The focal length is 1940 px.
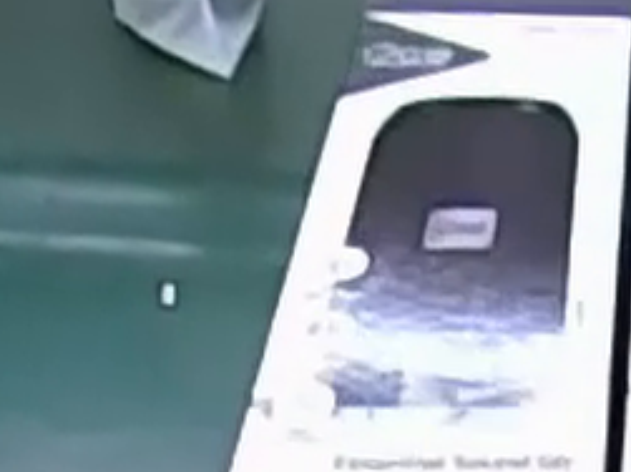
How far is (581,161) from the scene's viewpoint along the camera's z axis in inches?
18.08

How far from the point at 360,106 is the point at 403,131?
1.8 centimetres

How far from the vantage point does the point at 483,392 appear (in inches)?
15.25

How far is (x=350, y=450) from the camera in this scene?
1.241 feet

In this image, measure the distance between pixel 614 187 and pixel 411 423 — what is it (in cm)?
9.6

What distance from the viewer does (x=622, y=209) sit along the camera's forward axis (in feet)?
1.444

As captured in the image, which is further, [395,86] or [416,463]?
[395,86]

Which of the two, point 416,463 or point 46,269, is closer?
point 416,463

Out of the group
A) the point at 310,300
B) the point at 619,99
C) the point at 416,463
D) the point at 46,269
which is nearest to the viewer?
the point at 416,463

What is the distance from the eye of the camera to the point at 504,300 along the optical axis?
41.4cm

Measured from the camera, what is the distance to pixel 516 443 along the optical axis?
37.3cm

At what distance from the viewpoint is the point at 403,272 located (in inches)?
16.79

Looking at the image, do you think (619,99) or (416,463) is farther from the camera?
(619,99)

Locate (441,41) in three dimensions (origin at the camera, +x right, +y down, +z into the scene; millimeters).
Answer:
(33, -52, 516)

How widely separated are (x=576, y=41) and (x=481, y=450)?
0.172m

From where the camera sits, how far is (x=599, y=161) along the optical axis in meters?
0.459

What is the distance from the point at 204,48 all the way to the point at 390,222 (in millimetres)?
417

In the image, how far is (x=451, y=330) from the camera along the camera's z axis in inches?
16.01

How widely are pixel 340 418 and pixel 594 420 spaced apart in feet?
0.167

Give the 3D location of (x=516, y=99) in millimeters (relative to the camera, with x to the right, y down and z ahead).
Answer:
(51, -35, 488)

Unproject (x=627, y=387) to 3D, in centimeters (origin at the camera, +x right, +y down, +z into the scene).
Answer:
(6.3, 3.0, 38.5)

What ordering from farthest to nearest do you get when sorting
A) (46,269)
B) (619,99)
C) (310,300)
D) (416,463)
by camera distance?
(46,269) → (619,99) → (310,300) → (416,463)

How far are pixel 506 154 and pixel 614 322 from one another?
7.5cm
